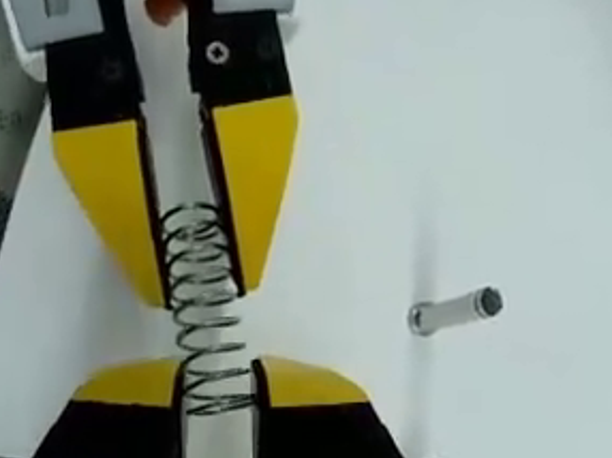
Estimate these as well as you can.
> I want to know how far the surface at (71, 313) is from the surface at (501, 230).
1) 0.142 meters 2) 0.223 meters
2
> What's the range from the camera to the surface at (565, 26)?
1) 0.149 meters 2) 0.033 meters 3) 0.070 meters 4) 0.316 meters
4
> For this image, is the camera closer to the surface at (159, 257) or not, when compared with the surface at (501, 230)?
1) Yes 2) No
1
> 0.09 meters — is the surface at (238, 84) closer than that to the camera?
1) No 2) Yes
1
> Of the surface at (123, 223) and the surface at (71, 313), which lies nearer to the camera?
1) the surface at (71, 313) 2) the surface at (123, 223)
2
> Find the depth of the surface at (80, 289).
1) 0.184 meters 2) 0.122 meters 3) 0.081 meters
1
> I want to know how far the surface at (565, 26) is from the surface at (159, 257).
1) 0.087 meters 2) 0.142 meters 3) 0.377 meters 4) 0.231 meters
3
